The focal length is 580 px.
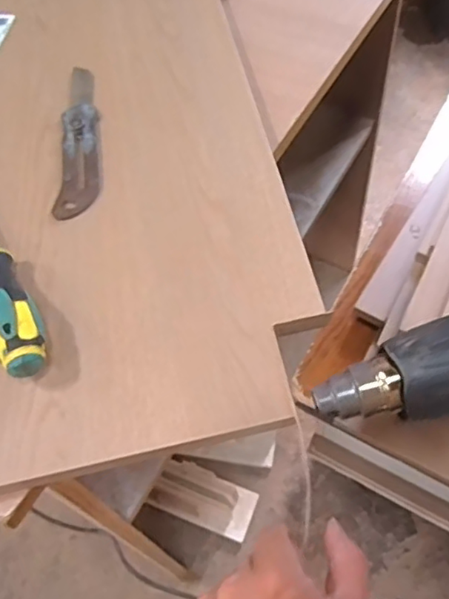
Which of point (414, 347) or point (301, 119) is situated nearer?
point (414, 347)

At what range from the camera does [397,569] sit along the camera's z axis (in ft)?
3.59

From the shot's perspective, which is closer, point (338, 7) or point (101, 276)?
point (101, 276)

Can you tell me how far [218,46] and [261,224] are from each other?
0.747 ft

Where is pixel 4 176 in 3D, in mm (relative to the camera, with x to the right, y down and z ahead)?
(-188, -105, 502)

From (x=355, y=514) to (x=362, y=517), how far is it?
0.01m

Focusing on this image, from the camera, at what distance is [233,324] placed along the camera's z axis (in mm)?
416

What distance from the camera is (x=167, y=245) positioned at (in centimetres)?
45.6

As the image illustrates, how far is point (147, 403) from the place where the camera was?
0.39 meters

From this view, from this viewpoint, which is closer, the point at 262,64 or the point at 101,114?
the point at 101,114

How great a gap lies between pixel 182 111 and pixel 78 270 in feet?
0.60

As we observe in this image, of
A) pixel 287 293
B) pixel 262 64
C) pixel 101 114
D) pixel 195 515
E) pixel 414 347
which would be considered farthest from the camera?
pixel 195 515

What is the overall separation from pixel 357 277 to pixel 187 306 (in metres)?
0.39

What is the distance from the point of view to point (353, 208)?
48.41 inches

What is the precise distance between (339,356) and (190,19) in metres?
0.42

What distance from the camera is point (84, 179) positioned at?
496 millimetres

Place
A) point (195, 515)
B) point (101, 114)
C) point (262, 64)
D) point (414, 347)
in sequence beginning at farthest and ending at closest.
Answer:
1. point (195, 515)
2. point (262, 64)
3. point (101, 114)
4. point (414, 347)

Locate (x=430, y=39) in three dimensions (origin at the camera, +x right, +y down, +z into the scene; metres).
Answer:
(0.640, -0.809, 1.739)

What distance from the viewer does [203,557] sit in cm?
114.8

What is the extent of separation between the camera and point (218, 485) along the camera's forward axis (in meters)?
1.15

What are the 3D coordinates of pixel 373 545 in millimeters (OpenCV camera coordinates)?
(284, 469, 1114)

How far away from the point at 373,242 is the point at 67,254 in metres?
0.46

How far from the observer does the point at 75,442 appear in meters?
0.39
